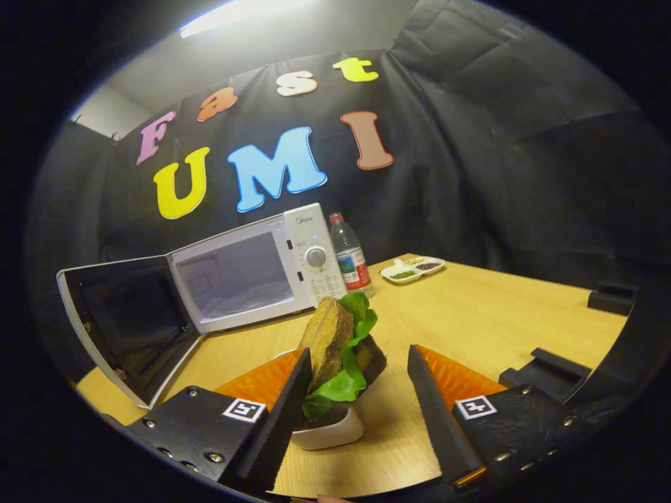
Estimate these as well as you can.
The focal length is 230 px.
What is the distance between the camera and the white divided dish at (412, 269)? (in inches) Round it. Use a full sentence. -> The white divided dish at (412, 269) lies at roughly 22 inches from the camera.
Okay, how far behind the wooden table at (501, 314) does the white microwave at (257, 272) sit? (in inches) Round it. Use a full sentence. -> The distance from the camera to the white microwave at (257, 272) exceeds that to the wooden table at (501, 314) by 11 inches.
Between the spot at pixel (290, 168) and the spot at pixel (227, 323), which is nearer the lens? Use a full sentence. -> Of the spot at pixel (227, 323) and the spot at pixel (290, 168), the one in front from the camera's view is the spot at pixel (227, 323).
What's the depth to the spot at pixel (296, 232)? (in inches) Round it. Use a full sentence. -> In camera coordinates, the spot at pixel (296, 232) has a depth of 17 inches.
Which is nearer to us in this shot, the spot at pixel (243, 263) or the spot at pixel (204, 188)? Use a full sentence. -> In the depth comparison of the spot at pixel (243, 263) and the spot at pixel (204, 188), the closer one is the spot at pixel (243, 263).
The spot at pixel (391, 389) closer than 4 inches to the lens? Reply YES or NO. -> NO
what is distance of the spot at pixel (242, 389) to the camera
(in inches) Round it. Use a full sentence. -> The spot at pixel (242, 389) has a depth from the camera of 3 inches.
